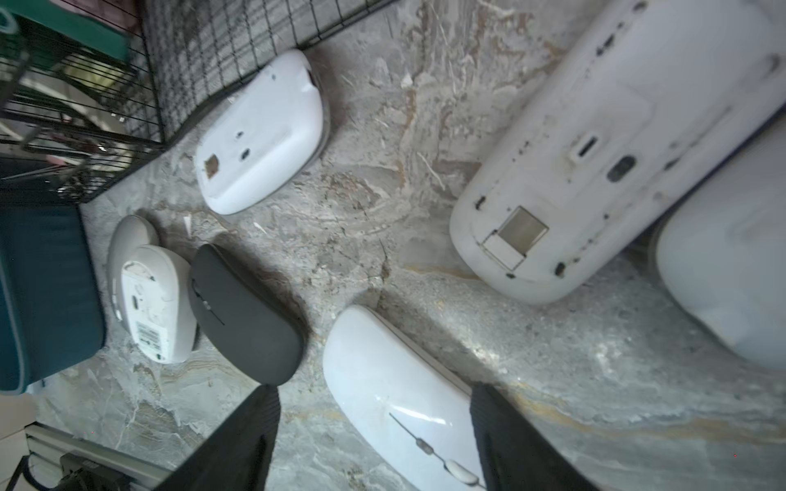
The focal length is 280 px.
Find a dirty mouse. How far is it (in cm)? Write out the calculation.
Pixel: (574, 170)
Endpoints: (562, 60), (682, 195)
Size in pixels = sqrt((682 - 562)^2 + (195 - 60)^2) = 181 px
Real size ≈ 5.7 cm
Distance from the camera = focal length * real size / size in pixels = 280 * 5.7 / 181 = 8.8 cm
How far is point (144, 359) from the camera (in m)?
0.296
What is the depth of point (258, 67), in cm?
18.5
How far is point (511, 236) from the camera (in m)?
0.106
